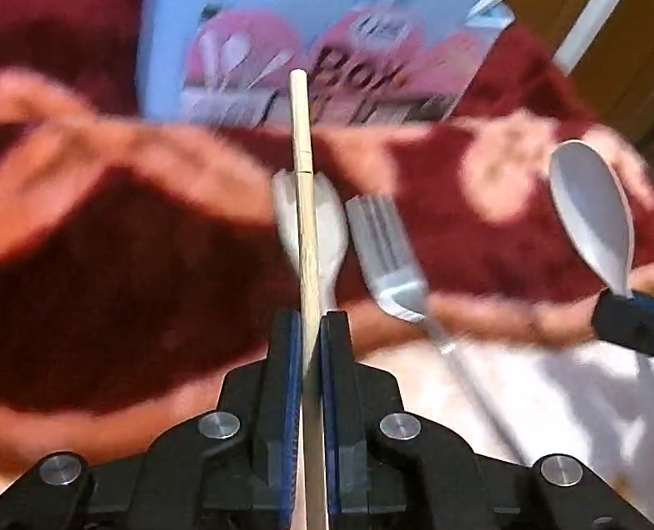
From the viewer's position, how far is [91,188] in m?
0.184

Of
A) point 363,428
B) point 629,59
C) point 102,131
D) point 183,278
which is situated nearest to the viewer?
point 363,428

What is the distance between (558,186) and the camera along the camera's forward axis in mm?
192

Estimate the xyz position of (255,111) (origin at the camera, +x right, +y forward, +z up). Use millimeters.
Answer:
(-34, 235, 73)

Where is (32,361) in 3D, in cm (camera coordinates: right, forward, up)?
(-9.3, 14.4, -3.4)

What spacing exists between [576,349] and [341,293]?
119 millimetres

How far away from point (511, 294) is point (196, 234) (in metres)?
0.143

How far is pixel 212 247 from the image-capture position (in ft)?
0.624

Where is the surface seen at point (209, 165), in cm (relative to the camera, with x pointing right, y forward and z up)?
(-5.0, 21.2, 4.1)

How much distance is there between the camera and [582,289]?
24.9 centimetres

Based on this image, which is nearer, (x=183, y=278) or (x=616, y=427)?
(x=183, y=278)

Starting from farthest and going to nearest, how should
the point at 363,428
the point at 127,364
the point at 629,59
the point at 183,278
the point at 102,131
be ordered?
the point at 629,59
the point at 102,131
the point at 183,278
the point at 127,364
the point at 363,428

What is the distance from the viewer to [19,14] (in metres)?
0.226

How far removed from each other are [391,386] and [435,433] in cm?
1.6

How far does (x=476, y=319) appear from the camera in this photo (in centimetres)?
21.5

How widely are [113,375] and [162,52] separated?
0.135 meters

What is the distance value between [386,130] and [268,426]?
0.215 meters

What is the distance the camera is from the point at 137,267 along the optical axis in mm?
175

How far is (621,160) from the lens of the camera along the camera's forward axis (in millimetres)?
351

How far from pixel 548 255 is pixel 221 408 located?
0.707ft

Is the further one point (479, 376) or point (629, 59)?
point (629, 59)

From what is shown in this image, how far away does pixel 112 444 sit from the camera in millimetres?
141

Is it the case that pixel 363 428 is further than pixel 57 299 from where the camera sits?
No
